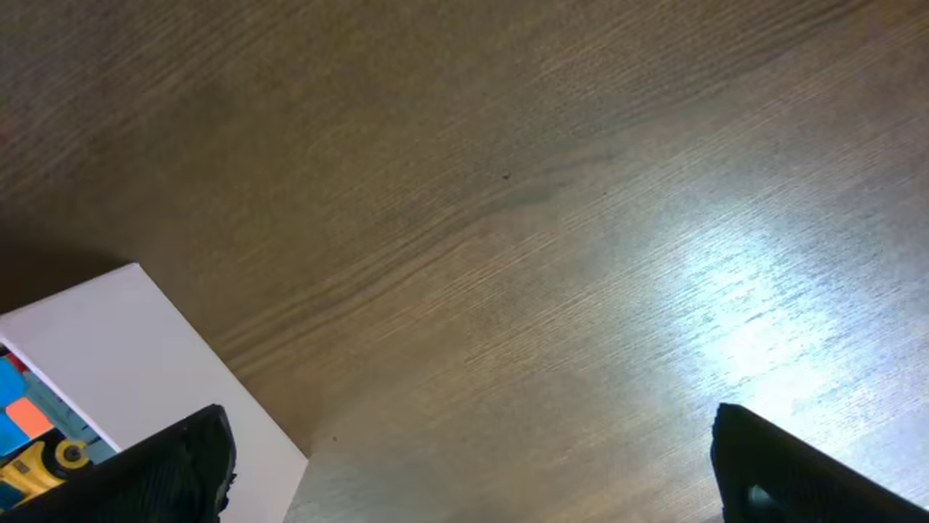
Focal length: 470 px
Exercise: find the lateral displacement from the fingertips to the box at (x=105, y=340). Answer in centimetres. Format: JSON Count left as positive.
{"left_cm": 20.2}
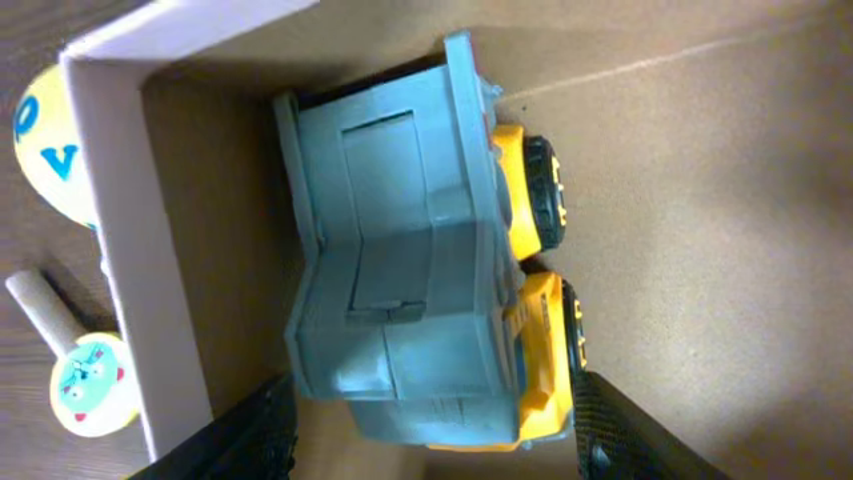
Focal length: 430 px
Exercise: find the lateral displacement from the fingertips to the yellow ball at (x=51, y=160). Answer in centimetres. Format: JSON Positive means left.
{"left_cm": 12.0}
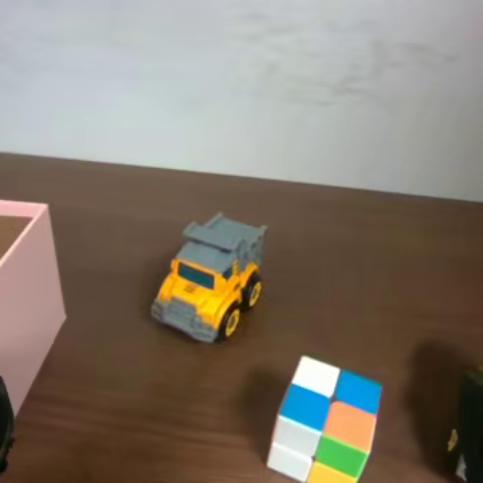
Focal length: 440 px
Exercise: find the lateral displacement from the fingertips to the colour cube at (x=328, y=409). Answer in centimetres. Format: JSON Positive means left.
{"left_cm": -5.8}
